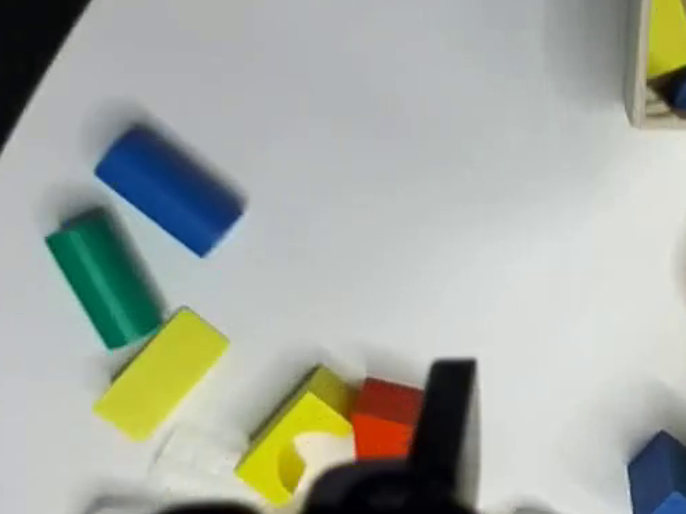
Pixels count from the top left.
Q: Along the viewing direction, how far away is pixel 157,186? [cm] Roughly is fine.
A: ~46 cm
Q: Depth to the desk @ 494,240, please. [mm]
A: ~477 mm
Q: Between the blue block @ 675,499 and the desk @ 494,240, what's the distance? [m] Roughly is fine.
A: ~0.15 m
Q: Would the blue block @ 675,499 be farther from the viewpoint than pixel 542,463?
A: no
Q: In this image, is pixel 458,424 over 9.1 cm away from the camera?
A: yes
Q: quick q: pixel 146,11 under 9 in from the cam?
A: no
